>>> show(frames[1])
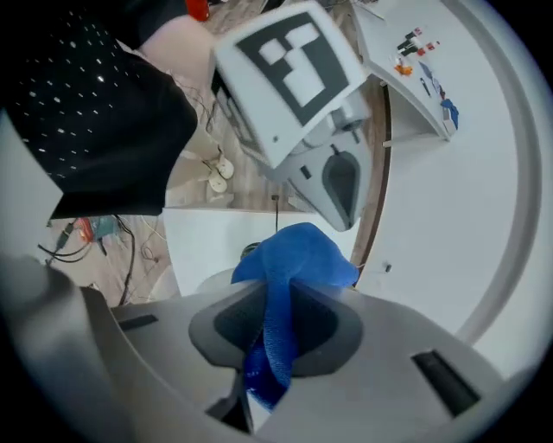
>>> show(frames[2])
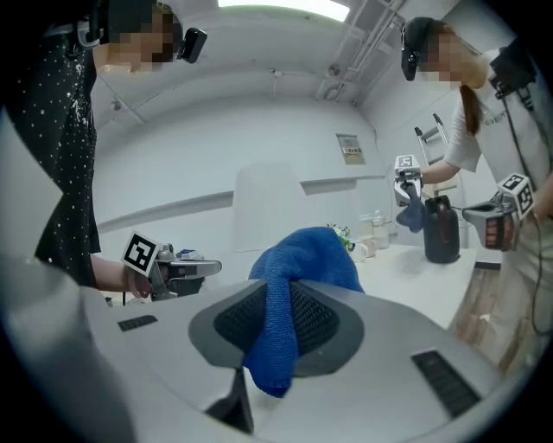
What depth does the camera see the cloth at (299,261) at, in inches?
around 4.0 inches
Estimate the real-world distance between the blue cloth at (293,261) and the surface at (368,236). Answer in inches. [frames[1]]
around 69.9 inches
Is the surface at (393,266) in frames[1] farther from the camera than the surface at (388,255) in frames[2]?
yes
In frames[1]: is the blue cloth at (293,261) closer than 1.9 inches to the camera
no
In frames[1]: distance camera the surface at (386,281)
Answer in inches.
around 42.0 inches
